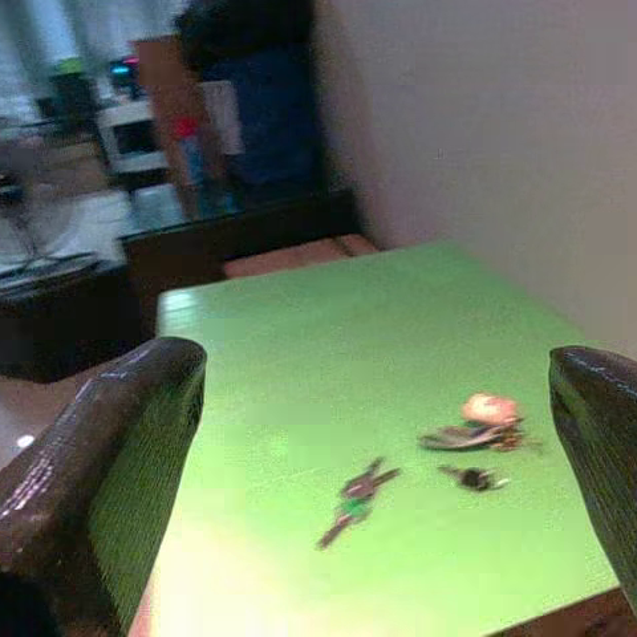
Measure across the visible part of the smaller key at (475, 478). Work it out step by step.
Actual size ≈ 4.2 cm
Endpoints: (448, 474), (505, 484)
Size in pixels = √((505 − 448)² + (484 − 474)²) = 58 px
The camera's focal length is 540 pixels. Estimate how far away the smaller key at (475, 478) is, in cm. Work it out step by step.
Depth = focal length × actual size / size in pixels = 540 × 4.2 / 58 = 39.1 cm
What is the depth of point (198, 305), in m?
0.783
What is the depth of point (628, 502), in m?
0.077
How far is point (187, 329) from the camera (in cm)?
71.6
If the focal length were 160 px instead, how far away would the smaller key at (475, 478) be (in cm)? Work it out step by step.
Depth = focal length × actual size / size in pixels = 160 × 4.2 / 58 = 11.6 cm
